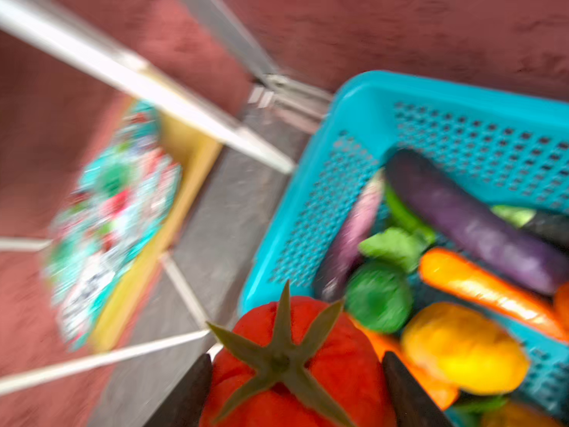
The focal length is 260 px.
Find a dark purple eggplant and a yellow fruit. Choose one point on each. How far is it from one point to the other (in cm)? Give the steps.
Dark purple eggplant: pixel (341, 260), depth: about 28.9 cm
Yellow fruit: pixel (453, 342), depth: about 20.1 cm
Offset across the image: about 8.6 cm
Depth offset = 28.9 - 20.1 = 8.8 cm
Distance = sqrt(offset across the image^2 + depth offset^2) = sqrt(8.6^2 + 8.8^2) = 12.3 cm
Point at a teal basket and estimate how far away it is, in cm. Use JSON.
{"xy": [530, 151], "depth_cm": 18.9}
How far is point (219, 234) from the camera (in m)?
0.454
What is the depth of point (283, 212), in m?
0.259
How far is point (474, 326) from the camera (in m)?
0.205
